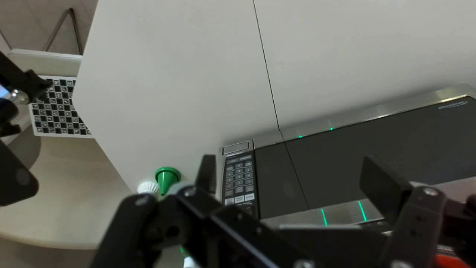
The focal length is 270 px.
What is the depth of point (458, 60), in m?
0.576
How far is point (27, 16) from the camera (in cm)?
123.9
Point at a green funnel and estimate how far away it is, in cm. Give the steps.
Position in the image: (167, 174)
Opposite edges: (157, 170), (171, 185)
Apparent span = sqrt((171 - 157)^2 + (185 - 170)^2) = 21 px
True span ≈ 5.7 cm
Depth = focal length * true span / apparent span = 270 * 5.7 / 21 = 73.3 cm
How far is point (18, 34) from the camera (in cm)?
128.3
